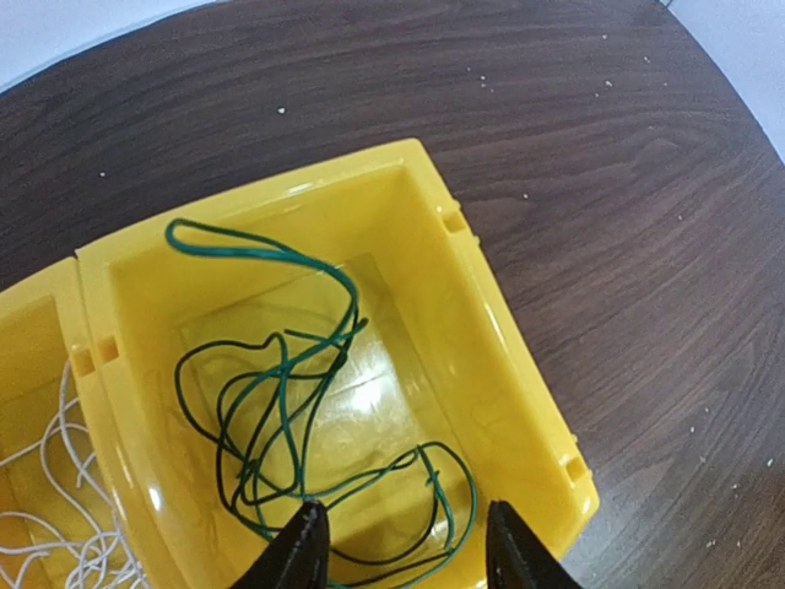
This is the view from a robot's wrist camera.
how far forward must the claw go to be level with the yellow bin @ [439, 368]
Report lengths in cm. 8.4 centimeters
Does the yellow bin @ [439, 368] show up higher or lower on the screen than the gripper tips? Higher
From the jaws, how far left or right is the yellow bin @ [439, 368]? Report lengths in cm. Right 1.4 centimeters
